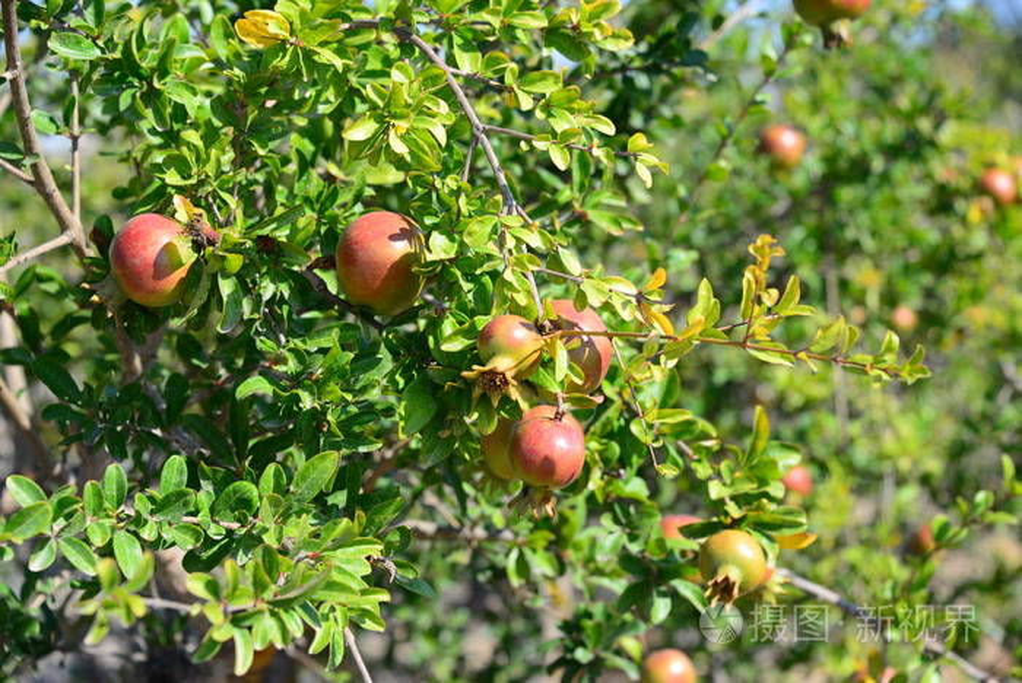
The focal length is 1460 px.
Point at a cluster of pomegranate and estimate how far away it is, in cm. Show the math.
Position in the image: (542, 423)
Opposite edges: (532, 485), (551, 302)
Apparent span = √((551 - 532)² + (485 - 302)²) = 184 px
True span ≈ 12.5 cm
Depth = focal length · true span / apparent span = 1460 · 12.5 / 184 = 99.2 cm
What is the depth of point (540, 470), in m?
0.99
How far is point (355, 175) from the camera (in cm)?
119.0
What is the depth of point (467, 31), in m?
1.09
